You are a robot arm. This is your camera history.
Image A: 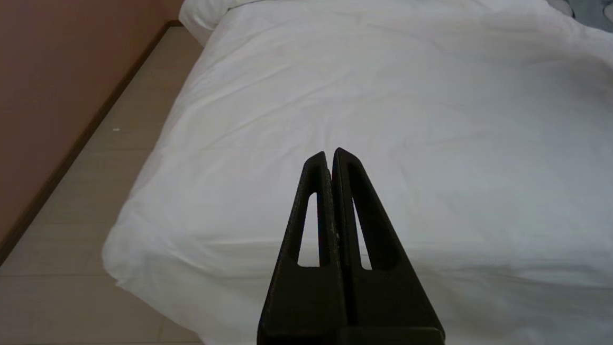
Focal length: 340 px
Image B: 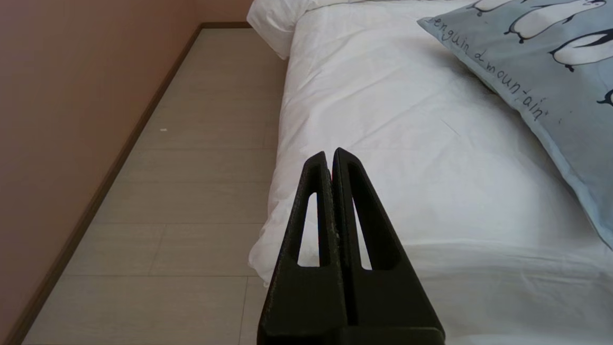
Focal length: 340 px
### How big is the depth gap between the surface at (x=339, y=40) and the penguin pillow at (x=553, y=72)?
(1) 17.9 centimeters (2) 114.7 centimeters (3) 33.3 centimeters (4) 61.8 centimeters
(3) 33.3 centimeters

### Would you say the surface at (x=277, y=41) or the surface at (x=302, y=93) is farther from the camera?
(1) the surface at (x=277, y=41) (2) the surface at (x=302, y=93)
(1) the surface at (x=277, y=41)

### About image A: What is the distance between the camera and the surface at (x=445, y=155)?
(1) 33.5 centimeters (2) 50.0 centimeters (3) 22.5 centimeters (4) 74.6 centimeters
(2) 50.0 centimeters

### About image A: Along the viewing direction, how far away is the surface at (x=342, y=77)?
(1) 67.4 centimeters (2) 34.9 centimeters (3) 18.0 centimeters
(1) 67.4 centimeters

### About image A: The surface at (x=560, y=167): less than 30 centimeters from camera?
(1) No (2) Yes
(1) No

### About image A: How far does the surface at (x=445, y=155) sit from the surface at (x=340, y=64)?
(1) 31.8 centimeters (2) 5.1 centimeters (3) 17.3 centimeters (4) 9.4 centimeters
(1) 31.8 centimeters

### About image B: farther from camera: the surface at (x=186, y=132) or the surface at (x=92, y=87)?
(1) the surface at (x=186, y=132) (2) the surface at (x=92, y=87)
(1) the surface at (x=186, y=132)

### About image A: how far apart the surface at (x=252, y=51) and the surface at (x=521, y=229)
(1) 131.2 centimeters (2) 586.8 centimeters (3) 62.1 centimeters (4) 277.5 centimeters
(3) 62.1 centimeters

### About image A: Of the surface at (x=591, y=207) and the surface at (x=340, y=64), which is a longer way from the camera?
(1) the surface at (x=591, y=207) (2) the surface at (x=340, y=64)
(2) the surface at (x=340, y=64)

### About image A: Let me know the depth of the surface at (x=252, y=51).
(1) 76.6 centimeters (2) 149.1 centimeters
(1) 76.6 centimeters

